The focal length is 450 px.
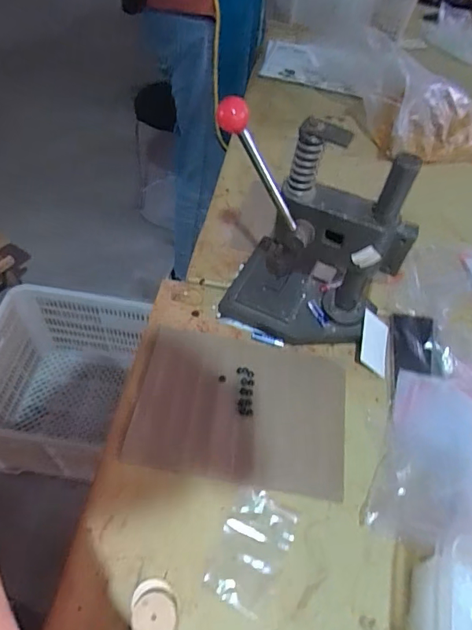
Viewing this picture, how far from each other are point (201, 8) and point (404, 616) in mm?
1160

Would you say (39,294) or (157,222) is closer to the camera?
(39,294)

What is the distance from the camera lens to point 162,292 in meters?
0.720

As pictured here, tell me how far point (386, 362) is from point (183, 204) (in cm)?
90.0

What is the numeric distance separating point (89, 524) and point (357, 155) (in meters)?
0.963

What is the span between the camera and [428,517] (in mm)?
496

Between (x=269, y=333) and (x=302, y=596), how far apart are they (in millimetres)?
340

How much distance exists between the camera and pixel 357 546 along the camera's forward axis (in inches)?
20.62

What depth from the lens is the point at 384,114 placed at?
1069mm

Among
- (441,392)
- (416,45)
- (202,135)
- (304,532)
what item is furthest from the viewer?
(416,45)

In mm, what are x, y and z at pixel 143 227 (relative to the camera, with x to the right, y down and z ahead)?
(-414, -391, 2012)

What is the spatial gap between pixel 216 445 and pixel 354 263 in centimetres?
30.3

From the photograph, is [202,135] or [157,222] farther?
[157,222]

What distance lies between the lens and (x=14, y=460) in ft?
3.959

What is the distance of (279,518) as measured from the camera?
0.533 meters

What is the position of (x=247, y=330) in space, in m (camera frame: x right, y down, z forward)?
(0.017, 0.024, 0.693)

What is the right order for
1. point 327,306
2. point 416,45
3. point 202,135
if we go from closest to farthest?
point 327,306
point 202,135
point 416,45

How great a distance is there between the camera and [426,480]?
553mm

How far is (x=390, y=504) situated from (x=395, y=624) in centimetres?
12.1

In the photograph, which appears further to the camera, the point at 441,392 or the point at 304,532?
the point at 441,392

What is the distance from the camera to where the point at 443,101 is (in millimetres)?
947

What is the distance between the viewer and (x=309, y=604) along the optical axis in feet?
1.594

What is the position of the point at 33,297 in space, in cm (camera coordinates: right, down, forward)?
(-58.0, -4.9, 129.0)
